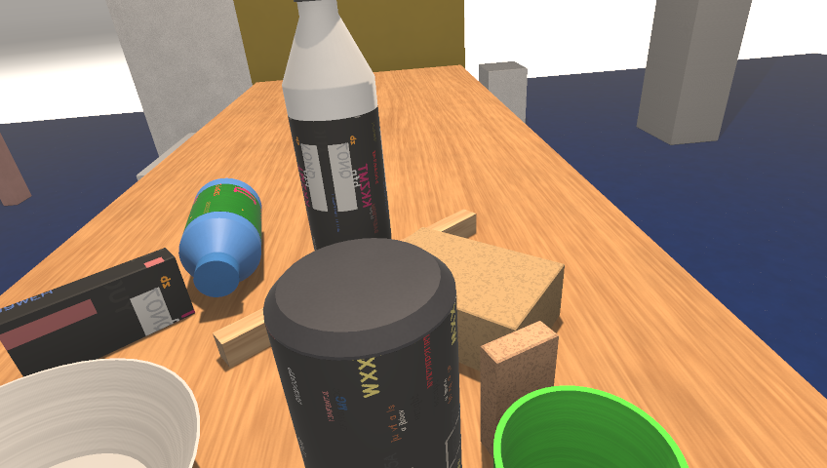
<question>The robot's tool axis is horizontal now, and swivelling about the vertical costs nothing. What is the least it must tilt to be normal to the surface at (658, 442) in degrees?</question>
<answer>About 1°</answer>
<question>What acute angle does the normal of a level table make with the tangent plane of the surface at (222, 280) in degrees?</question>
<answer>About 0°</answer>
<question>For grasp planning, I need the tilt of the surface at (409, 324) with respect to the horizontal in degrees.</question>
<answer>About 45°</answer>
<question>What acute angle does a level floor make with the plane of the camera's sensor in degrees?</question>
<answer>About 62°</answer>
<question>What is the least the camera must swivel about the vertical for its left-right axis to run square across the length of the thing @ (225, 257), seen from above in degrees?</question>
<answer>About 14°</answer>
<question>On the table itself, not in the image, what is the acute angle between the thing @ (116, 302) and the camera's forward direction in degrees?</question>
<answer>About 49°</answer>
